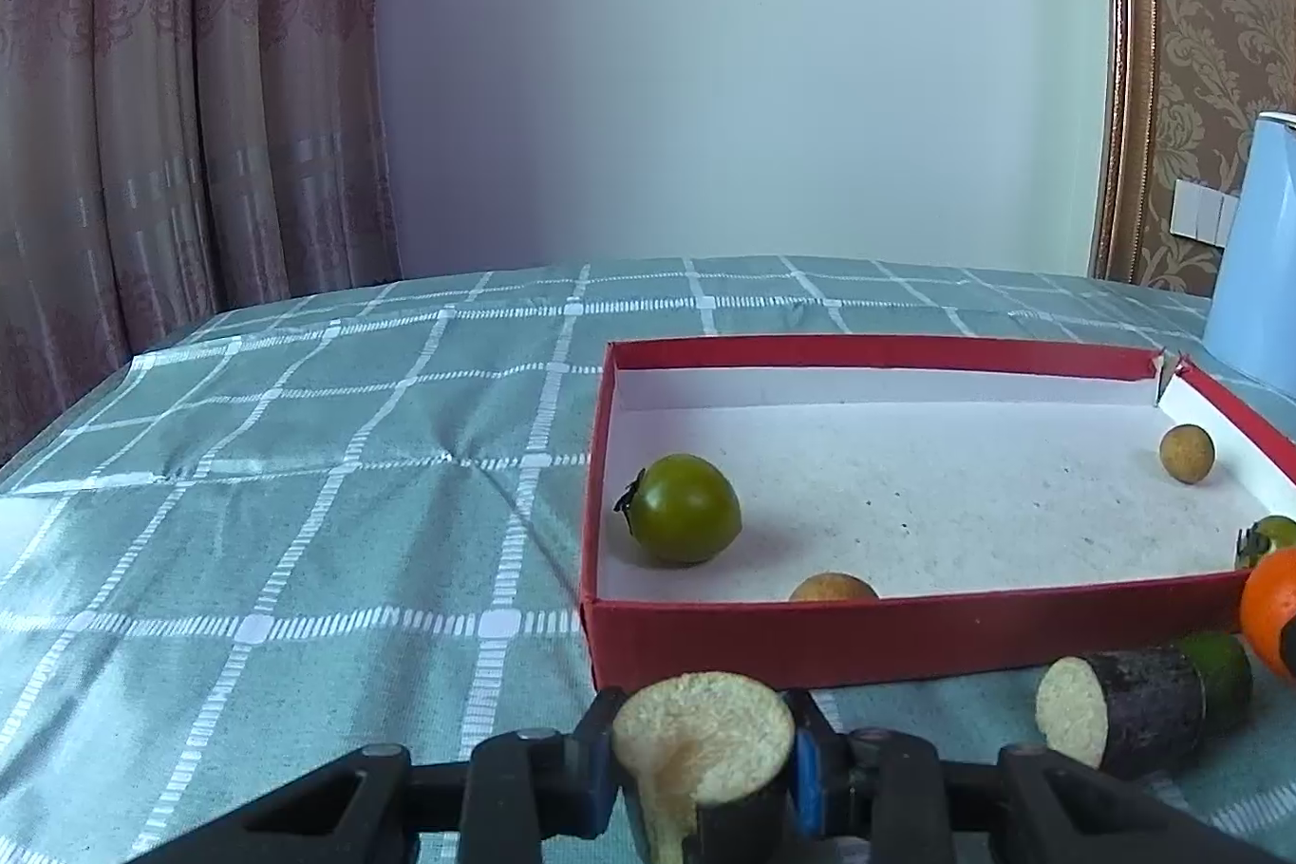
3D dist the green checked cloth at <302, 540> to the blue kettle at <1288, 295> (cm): 67.6
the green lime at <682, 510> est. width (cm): 3.5
